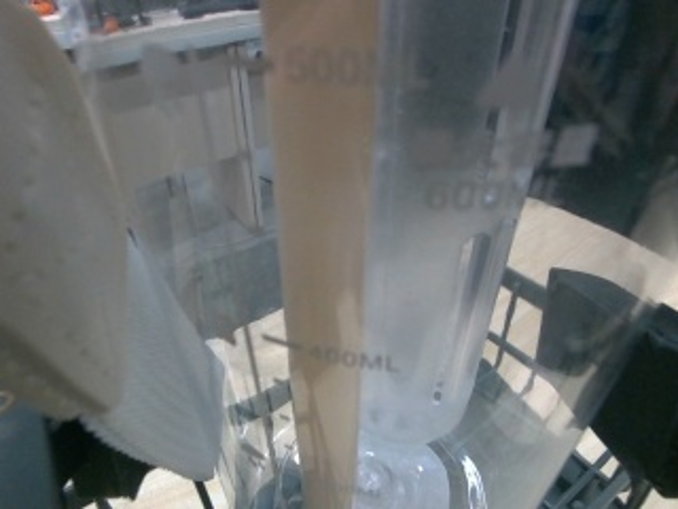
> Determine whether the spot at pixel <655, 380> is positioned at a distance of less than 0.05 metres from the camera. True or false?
False
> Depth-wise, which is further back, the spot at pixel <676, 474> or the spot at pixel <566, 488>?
The spot at pixel <566, 488>
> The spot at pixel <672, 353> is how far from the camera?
0.067 metres
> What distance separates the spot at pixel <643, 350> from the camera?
0.072 metres
